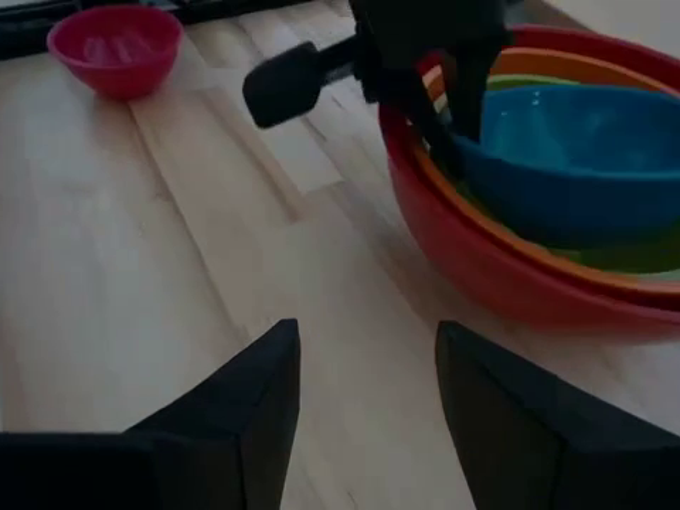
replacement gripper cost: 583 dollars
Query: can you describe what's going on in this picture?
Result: a set of colorful bowls is nested together on a light wooden surface, with a dark gripper reaching into the stack. a small pinkish-red bowl sits by itself farther back. two dark gripper fingers also show at the bottom edge of the photo.
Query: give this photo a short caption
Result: colorful bowls on a wooden surface
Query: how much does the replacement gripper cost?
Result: the replacement gripper costs 583 dollars.
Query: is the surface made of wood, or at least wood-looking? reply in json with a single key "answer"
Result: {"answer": "yes"}
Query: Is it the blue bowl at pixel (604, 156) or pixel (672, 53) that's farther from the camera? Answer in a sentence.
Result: From the camera's viewpoint, the farther of the blue bowl at pixel (604, 156) and pixel (672, 53) is pixel (672, 53).
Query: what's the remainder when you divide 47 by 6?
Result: the remainder is 5, since 6 times 7 is 42.
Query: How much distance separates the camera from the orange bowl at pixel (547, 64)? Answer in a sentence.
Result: The camera is separated from the orange bowl at pixel (547, 64) by 0.344 m.
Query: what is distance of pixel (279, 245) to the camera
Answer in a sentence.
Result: Seen from the camera, pixel (279, 245) lies at a depth of 0.333 m.
